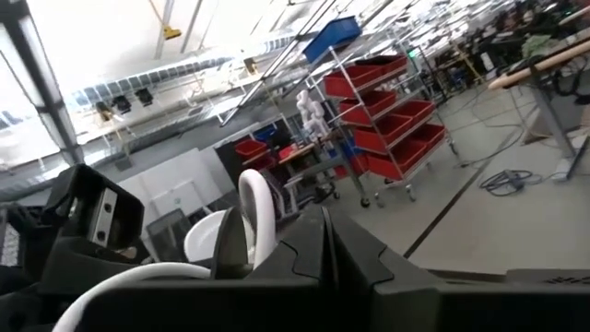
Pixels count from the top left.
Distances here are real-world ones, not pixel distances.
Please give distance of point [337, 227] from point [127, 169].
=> 535 centimeters.
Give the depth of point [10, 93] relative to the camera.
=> 287 centimeters.
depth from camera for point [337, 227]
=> 9 centimeters.
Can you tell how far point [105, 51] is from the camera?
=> 321 centimeters.
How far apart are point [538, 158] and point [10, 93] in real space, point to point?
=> 480 centimeters.
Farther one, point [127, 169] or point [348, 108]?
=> Point [127, 169].
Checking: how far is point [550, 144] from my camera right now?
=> 248 centimeters.
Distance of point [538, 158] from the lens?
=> 237 centimeters.
